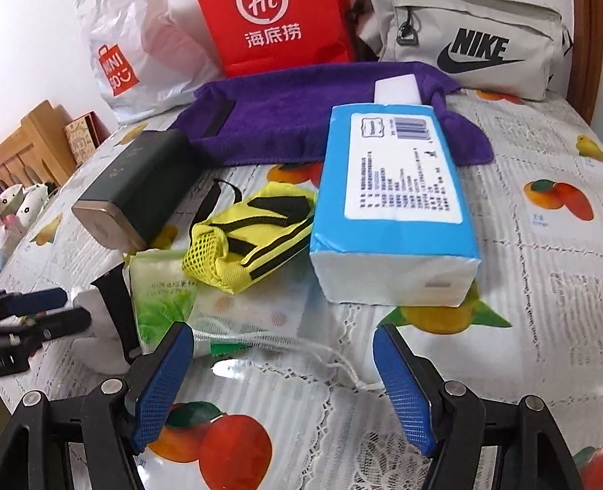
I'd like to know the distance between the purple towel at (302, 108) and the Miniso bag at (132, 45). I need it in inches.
12.4 in

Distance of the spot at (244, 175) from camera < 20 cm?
No

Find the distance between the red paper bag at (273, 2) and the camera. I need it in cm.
34.6 cm

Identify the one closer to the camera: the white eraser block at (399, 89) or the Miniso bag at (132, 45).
The white eraser block

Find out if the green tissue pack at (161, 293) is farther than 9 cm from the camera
Yes

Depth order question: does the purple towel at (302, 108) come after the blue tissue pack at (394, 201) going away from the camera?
Yes

